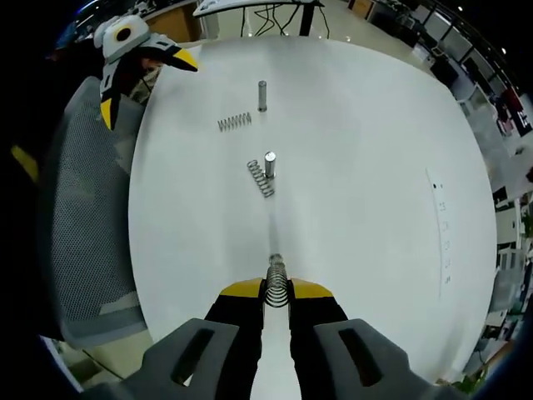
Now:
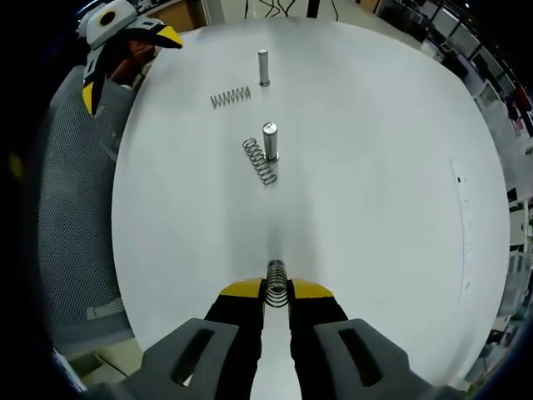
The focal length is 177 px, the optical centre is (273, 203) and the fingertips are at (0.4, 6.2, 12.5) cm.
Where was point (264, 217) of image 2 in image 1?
[263, 226]
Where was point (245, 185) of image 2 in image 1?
[246, 198]
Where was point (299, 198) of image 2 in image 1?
[292, 209]
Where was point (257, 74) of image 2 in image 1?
[257, 101]
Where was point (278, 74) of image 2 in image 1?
[274, 99]
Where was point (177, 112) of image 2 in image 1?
[187, 131]
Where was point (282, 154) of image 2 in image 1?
[278, 171]
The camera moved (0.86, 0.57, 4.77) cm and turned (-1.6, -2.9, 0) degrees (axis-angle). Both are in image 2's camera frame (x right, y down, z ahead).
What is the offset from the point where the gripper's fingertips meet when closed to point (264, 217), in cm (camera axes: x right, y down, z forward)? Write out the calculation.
Match in image 1: (263, 226)
Lens distortion: small
Without the rotation = (263, 226) rotated by (1.6, 2.9, 0) degrees = (272, 221)
Disparity in x = 272 − 264 = 8 px, too small to triangulate
Depth by eye ≈ 17.4 cm
Right of the camera = (x − centre x) × depth ÷ focal length = (264 − 273) × 17.4 ÷ 177 = -0.9 cm
Down from the camera = (y − centre y) × depth ÷ focal length = (217 − 203) × 17.4 ÷ 177 = 1.4 cm
Offset = (right, down, depth) − fingertips = (-0.9, 1.4, 17.4) − (0.4, 6.2, 12.5) = (-1.3, -4.8, 4.9) cm
Would closing now pinch that exact spot? no
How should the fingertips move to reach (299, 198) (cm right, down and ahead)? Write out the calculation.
Match in image 1: (292, 209)
Lens distortion: small
Without the rotation = (292, 209) rotated by (1.6, 2.9, 0) degrees = (301, 204)
Disparity in y = 204 − 198 = 6 px, too small to triangulate
Depth by eye ≈ 17.8 cm
Right of the camera = (x − centre x) × depth ÷ focal length = (299 − 273) × 17.8 ÷ 177 = 2.6 cm
Down from the camera = (y − centre y) × depth ÷ focal length = (198 − 203) × 17.8 ÷ 177 = -0.5 cm
Offset = (right, down, depth) − fingertips = (2.6, -0.5, 17.8) − (0.4, 6.2, 12.5) = (2.2, -6.7, 5.3) cm
Would closing now pinch that exact spot? no
